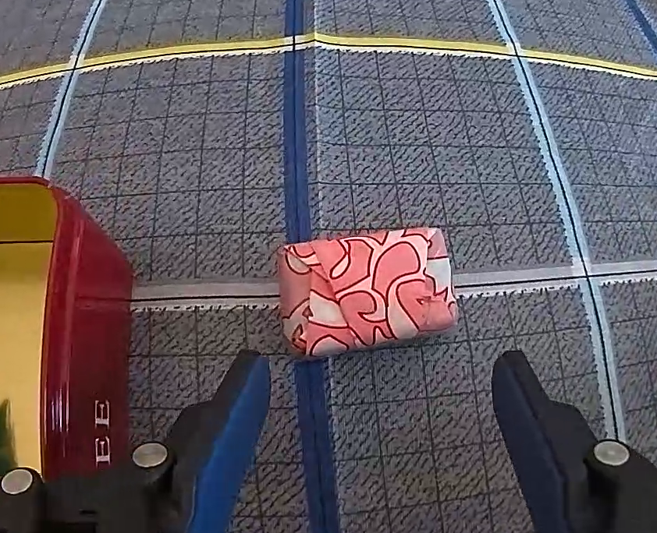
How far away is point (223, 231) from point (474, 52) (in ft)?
0.444

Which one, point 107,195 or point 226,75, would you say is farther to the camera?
point 226,75

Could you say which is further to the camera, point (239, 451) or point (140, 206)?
point (140, 206)

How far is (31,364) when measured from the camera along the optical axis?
0.143m

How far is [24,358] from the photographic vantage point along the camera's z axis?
143mm

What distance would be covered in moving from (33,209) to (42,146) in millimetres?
64

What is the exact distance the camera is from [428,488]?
134 mm

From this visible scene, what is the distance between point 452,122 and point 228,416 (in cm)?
14.2

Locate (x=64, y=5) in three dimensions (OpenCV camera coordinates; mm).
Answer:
(-147, -135, 201)

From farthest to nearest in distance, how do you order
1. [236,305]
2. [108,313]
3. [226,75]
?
[226,75], [236,305], [108,313]

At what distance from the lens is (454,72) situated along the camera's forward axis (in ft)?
0.619

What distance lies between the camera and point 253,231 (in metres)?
0.161

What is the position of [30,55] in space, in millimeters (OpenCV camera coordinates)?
(-152, -100, 189)

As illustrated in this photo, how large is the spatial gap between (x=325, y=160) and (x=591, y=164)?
0.365 feet

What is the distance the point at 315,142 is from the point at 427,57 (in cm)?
6.8

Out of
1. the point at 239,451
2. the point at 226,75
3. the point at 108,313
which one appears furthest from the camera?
the point at 226,75

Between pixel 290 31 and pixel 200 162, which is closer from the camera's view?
pixel 200 162

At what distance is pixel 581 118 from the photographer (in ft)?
0.604

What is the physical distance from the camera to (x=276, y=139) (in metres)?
0.174

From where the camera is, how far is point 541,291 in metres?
0.157

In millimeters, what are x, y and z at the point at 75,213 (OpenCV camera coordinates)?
(-67, -13, 113)

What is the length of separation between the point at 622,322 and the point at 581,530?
0.388 feet

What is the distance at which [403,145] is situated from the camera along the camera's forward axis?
6.89 inches
